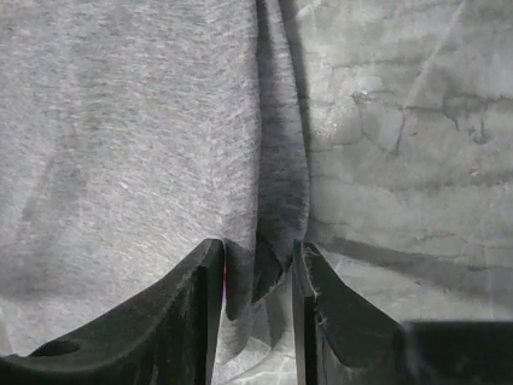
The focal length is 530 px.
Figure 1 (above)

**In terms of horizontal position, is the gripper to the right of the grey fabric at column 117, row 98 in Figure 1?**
yes

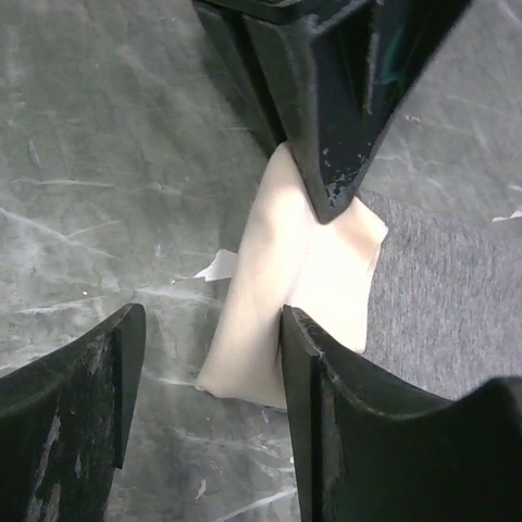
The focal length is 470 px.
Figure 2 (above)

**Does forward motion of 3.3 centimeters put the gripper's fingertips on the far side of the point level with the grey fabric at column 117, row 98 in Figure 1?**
no

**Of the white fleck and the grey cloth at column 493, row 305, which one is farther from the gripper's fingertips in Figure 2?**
grey cloth

